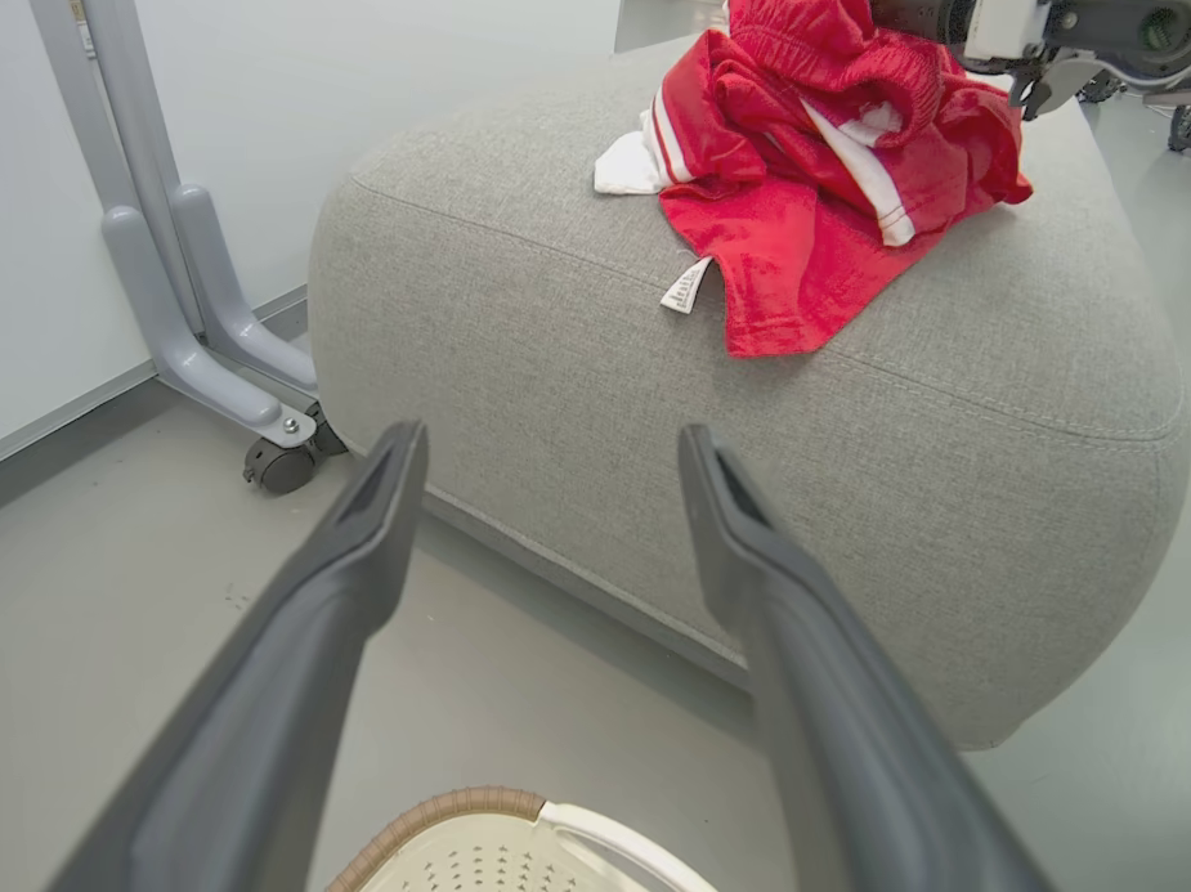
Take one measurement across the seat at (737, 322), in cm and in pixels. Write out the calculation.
True size ≈ 50.8 cm
Edges: (345, 173), (1186, 494)
Apparent size = √((1186 - 345)² + (494 - 173)²) = 900 px
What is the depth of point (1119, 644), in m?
0.56
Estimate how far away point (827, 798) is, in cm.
6.1
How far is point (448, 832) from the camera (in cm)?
30.4
